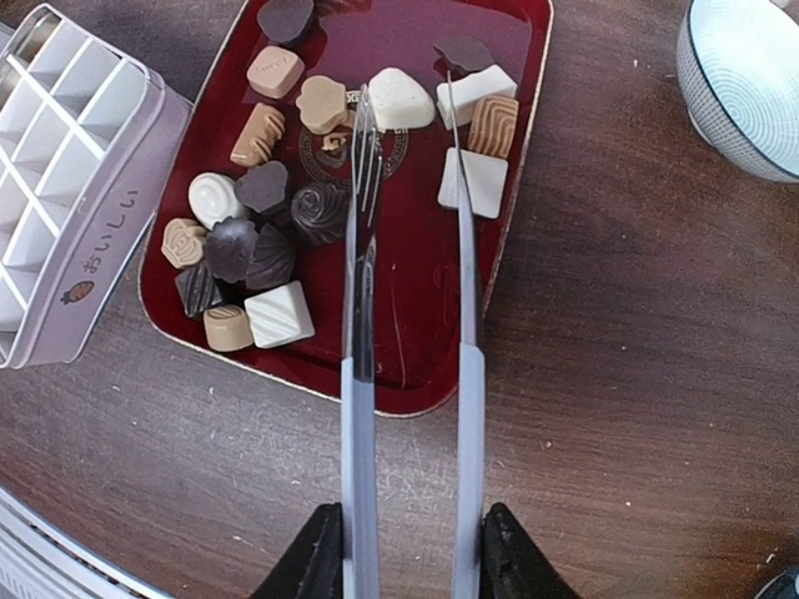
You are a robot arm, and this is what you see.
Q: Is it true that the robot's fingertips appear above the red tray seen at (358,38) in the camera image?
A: no
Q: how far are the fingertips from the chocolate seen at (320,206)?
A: approximately 135 mm
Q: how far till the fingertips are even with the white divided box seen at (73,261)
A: approximately 97 mm
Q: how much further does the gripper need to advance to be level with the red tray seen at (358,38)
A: approximately 180 mm
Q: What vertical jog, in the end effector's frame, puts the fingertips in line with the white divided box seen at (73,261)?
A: up: 36 mm
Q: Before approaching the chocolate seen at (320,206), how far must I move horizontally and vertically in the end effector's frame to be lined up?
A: left: 39 mm, then up: 51 mm
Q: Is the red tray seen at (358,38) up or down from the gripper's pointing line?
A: up
